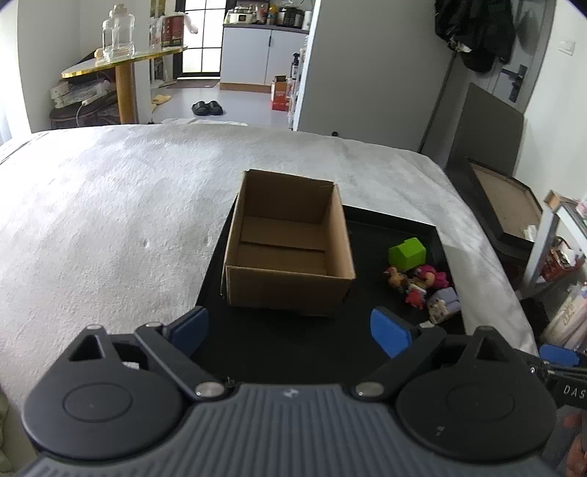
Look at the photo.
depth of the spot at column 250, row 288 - 32.7 centimeters
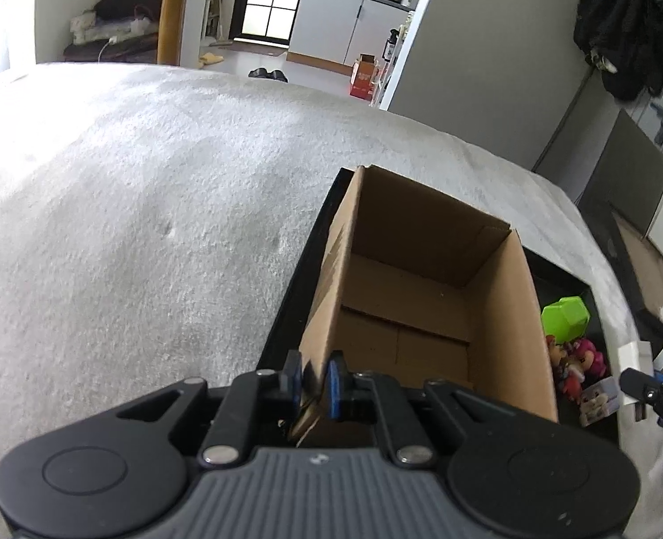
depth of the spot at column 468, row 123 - 156.8 centimeters
